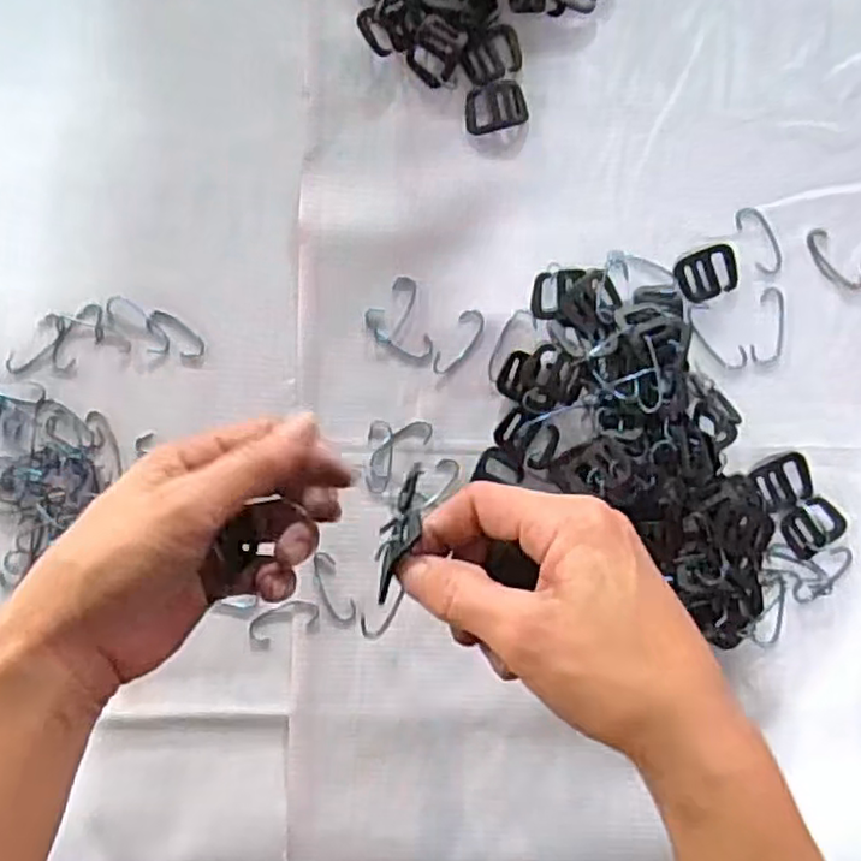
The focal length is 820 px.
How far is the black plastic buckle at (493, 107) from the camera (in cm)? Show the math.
Edges: (464, 116), (525, 100)
True size ≈ 3.3 cm
Apparent size = √((525 − 464)² + (116 − 100)²) = 63 px
Depth = focal length × true size / apparent size = 820 × 3.3 / 63 = 43.0 cm
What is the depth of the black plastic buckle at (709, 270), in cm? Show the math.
Edges: (676, 283), (736, 258)
True size ≈ 3.5 cm
Apparent size = √((736 − 676)² + (283 − 258)²) = 65 px
Depth = focal length × true size / apparent size = 820 × 3.5 / 65 = 44.2 cm
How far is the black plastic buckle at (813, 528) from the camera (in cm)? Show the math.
Edges: (787, 545), (837, 509)
True size ≈ 3.3 cm
Apparent size = √((837 − 787)² + (545 − 509)²) = 62 px
Depth = focal length × true size / apparent size = 820 × 3.3 / 62 = 43.6 cm
